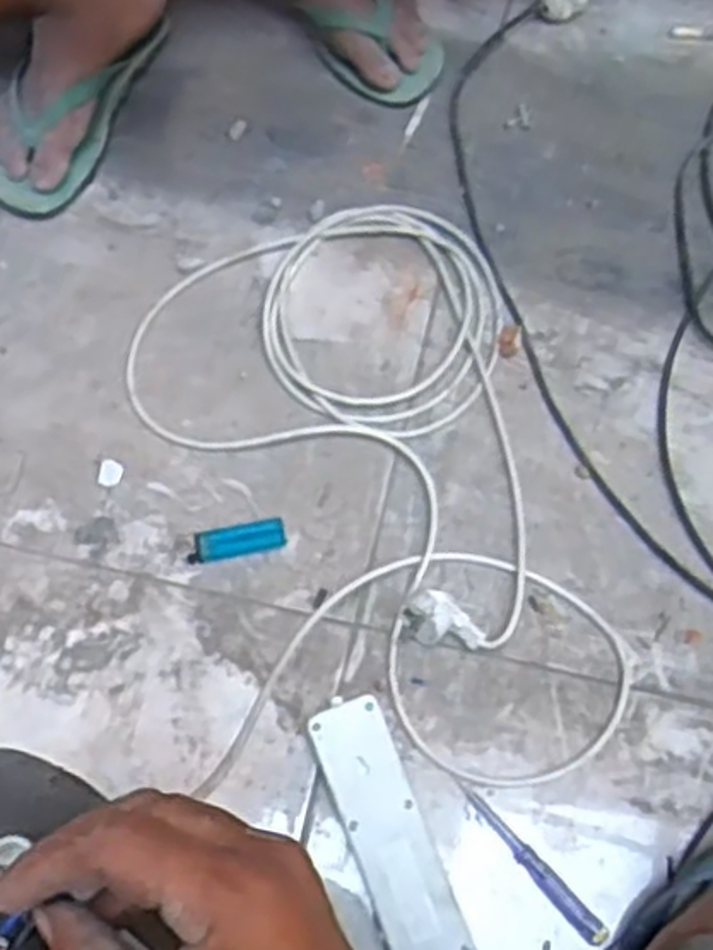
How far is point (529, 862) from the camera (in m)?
0.698
